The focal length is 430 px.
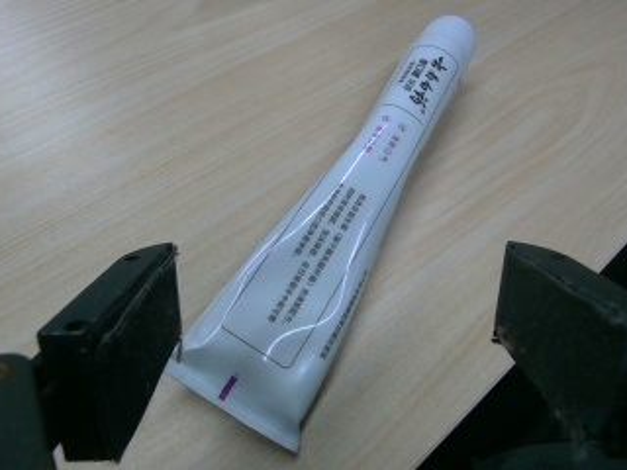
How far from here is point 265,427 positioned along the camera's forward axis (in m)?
0.12

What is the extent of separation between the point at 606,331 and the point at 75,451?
0.279 feet

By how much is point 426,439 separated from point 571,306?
0.07 metres

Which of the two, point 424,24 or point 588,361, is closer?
point 588,361

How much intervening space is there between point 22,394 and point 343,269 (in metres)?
0.10

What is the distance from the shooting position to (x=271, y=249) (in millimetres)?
141

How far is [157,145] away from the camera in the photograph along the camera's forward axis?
0.631 feet

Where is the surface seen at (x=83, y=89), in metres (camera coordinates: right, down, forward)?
(-0.118, -0.074, 0.214)

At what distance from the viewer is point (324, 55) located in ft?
0.76

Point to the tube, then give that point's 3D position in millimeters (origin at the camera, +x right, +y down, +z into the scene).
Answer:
[336, 230], at (7, -2, 144)

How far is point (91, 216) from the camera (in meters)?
0.17

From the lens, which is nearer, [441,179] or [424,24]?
[441,179]

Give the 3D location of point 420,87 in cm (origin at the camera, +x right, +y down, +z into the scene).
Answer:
(4.4, -6.1, 17.5)

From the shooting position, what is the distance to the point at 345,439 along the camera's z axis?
4.97 inches

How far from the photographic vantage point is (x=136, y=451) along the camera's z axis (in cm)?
12.3

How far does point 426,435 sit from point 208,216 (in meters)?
0.11

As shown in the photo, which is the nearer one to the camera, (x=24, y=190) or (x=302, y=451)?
(x=302, y=451)

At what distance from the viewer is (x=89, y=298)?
0.234ft

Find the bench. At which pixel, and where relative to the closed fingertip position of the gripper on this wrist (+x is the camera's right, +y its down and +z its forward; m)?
(38, 126), offset (-0.138, -0.059, 0.084)
